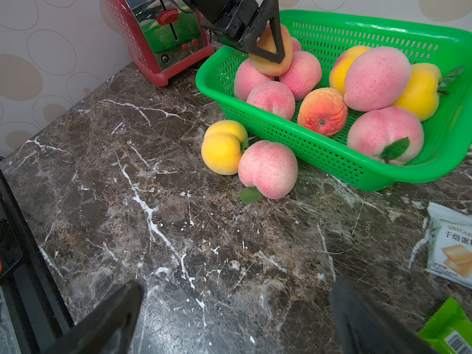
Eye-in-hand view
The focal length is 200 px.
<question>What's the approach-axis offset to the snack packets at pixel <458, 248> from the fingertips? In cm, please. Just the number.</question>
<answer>10.3</answer>
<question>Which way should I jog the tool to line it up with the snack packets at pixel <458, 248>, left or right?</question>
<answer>right</answer>
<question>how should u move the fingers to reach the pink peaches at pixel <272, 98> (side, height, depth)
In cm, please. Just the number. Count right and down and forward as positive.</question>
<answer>(+5.1, -4.9, +26.7)</answer>
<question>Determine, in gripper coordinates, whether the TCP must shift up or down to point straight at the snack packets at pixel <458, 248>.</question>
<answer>down</answer>
